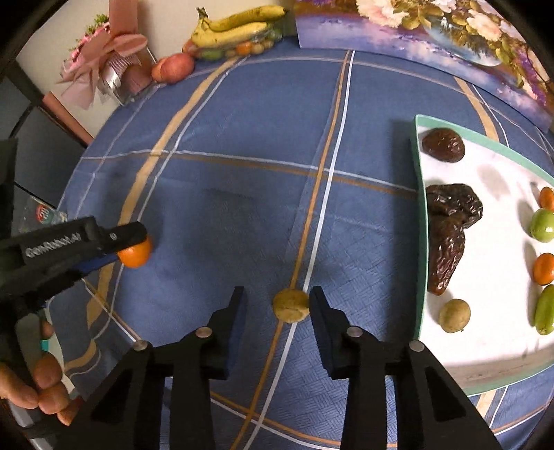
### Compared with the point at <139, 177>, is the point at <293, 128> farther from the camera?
no

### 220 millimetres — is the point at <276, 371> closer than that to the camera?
yes

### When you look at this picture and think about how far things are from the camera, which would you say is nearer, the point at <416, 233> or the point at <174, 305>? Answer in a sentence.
That would be the point at <416, 233>.

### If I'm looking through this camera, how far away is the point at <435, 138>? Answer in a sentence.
I'd say 136 millimetres.

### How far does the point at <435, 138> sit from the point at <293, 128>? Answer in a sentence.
I get 143 millimetres.

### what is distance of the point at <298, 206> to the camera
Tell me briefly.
170 millimetres or so.

